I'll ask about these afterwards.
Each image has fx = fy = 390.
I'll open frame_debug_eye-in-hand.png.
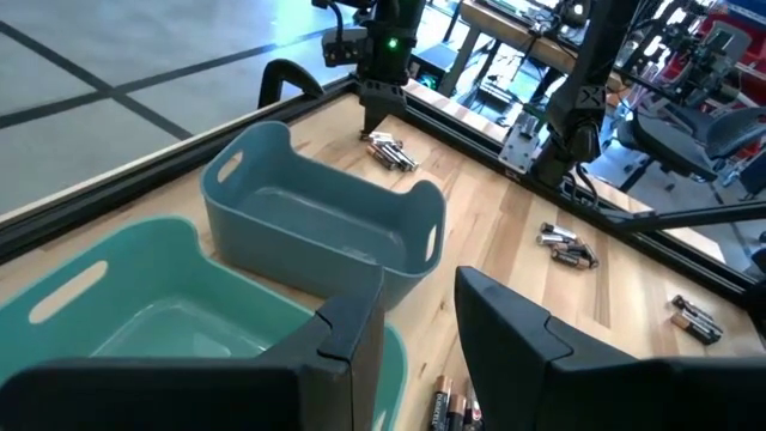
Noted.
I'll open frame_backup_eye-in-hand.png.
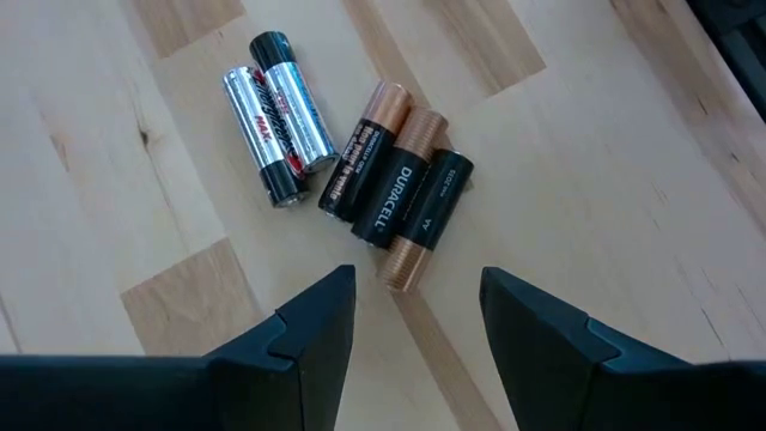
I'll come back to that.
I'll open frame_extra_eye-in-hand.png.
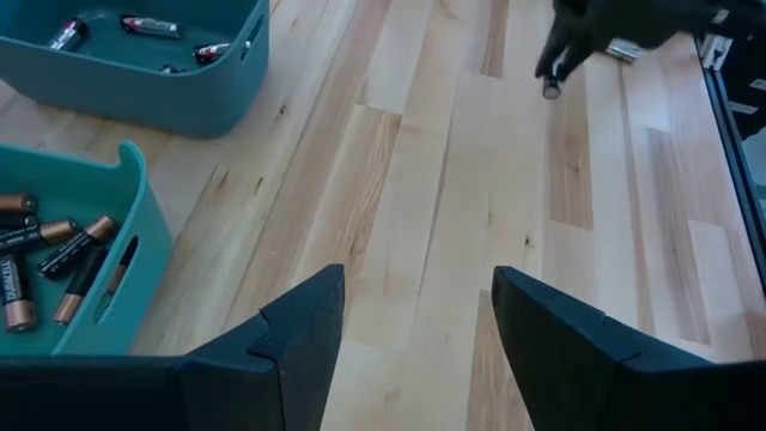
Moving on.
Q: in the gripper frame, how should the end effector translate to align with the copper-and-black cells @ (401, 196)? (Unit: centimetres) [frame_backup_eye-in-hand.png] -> 0.5 cm to the left; 2.0 cm up
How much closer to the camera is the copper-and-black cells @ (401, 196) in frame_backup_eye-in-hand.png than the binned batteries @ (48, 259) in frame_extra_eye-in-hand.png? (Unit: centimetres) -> 11.5 cm
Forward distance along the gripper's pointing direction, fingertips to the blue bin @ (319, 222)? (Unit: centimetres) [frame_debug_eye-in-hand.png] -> 29.9 cm
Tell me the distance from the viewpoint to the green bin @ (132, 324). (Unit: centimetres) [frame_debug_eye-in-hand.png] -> 28.0 cm
